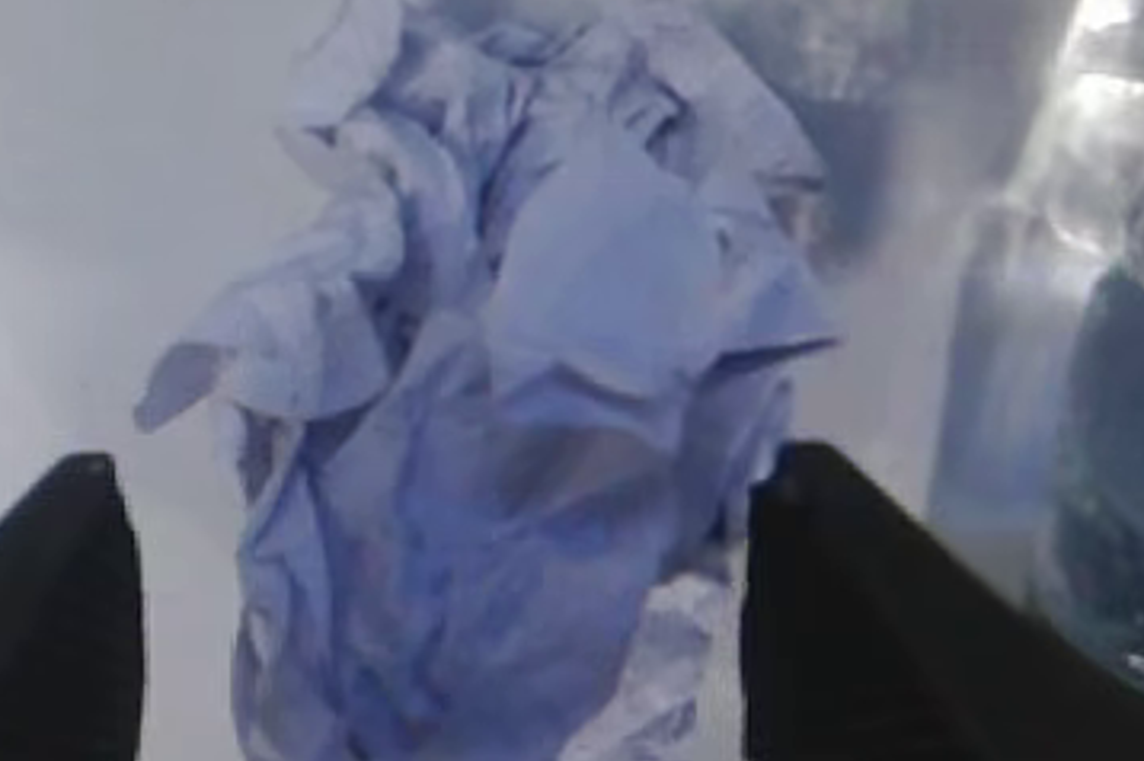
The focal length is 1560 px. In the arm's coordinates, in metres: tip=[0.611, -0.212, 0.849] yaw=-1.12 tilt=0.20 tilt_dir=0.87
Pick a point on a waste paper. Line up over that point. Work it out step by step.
Waste paper: at (519, 417)
Spot straight below the gripper: (432, 470)
Gap right in the image ~ 0.007 m
Gap up in the image ~ 0.005 m
Image right, in the arm's axes = (cos(yaw), sin(yaw)) = (cos(-1.12), sin(-1.12)) = (0.436, -0.900)
Image up, in the arm's axes = (-sin(yaw), cos(yaw)) = (0.900, 0.436)
Move = gap right * image right + gap up * image up = 0.007 * (0.436, -0.900) + 0.005 * (0.900, 0.436) = (0.008, -0.004) m
New position = tip + move = (0.611, -0.212) + (0.008, -0.004) = (0.619, -0.216) m
Length of the move = sqrt(0.008**2 + (-0.004)**2) = 0.009 m
Lined up already (within 0.02 m)? 0.009 < 0.02, so yes
